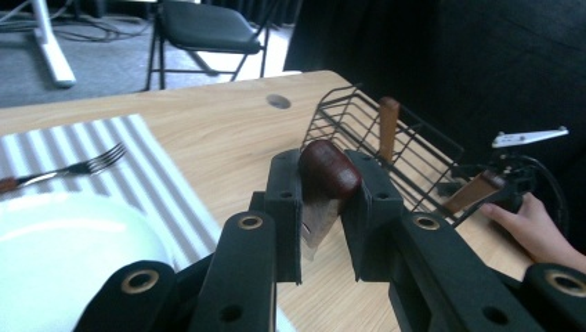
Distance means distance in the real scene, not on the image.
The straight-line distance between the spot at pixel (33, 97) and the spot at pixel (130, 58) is 53.3 cm.
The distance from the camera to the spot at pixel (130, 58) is 161.9 cm.
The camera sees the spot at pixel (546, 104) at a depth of 108.1 cm.
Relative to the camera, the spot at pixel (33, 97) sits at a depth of 121.7 cm.
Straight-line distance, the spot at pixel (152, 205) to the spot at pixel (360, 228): 31.3 cm.
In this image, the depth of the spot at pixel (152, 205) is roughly 33.9 cm.
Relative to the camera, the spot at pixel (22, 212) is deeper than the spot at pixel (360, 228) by 19.3 cm.
